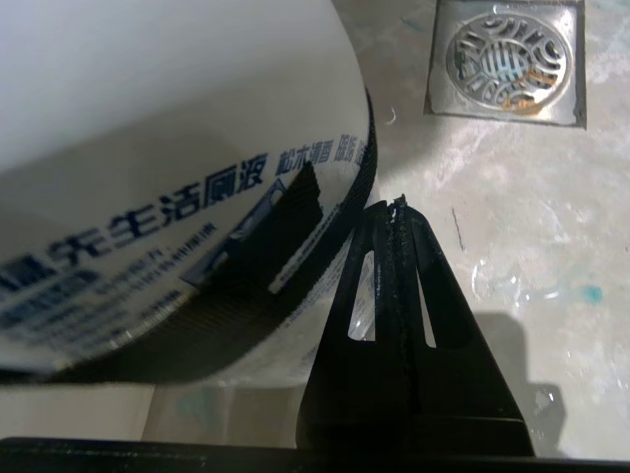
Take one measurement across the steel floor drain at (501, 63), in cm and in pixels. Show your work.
True size ≈ 11.1 cm
Opposite edges: (430, 63), (585, 63)
Size in pixels = 585 - 430 = 155 px
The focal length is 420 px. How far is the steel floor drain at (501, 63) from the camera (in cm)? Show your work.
Depth = focal length · true size / size in pixels = 420 · 11.1 / 155 = 30.1 cm
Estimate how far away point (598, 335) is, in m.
0.24
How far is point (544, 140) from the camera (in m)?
0.28
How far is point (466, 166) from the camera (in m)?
0.28
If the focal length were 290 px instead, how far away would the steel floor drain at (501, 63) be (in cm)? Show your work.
Depth = focal length · true size / size in pixels = 290 · 11.1 / 155 = 20.8 cm
